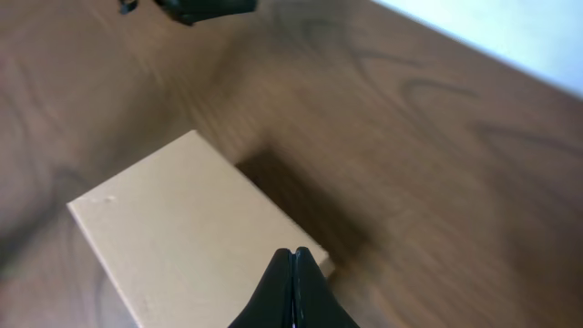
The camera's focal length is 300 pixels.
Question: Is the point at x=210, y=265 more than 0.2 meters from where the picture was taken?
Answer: yep

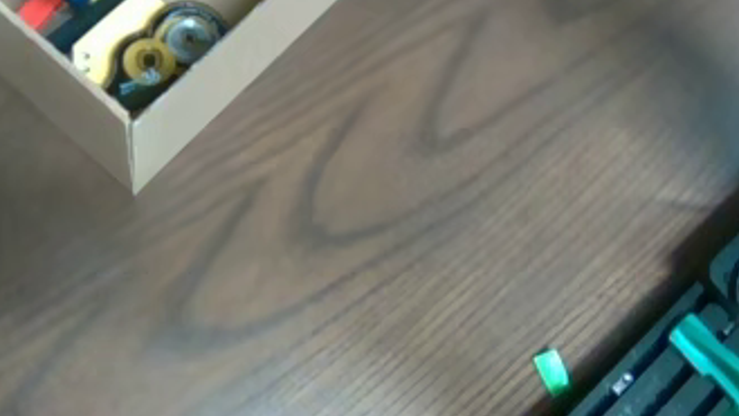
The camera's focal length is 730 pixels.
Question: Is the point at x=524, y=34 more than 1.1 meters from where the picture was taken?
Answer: nope

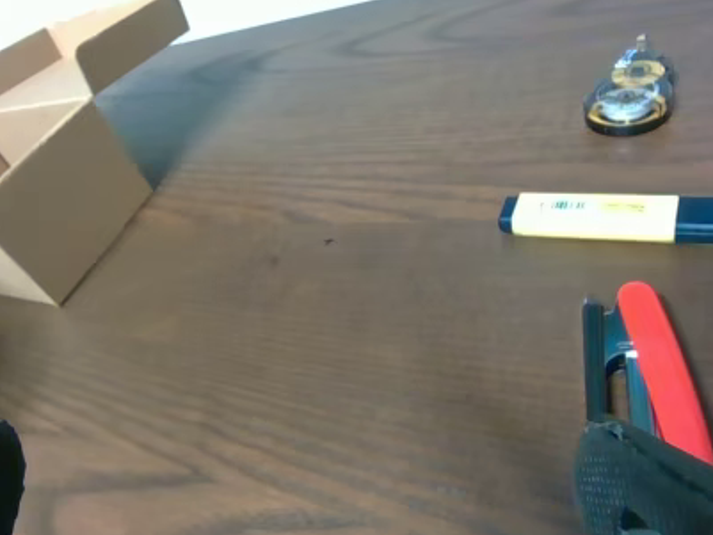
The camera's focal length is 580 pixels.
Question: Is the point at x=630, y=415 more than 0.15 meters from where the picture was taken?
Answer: yep

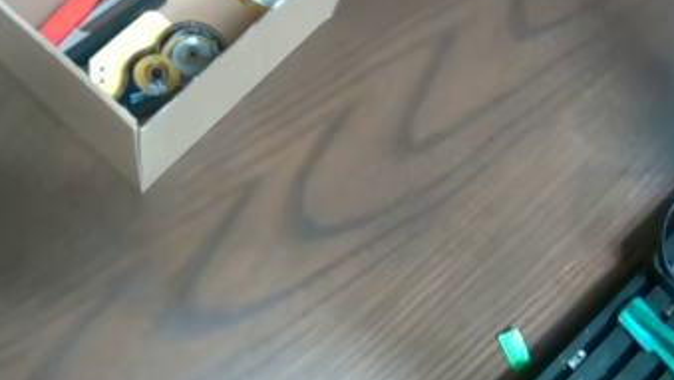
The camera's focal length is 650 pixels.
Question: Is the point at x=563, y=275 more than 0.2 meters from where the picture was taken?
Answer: yep

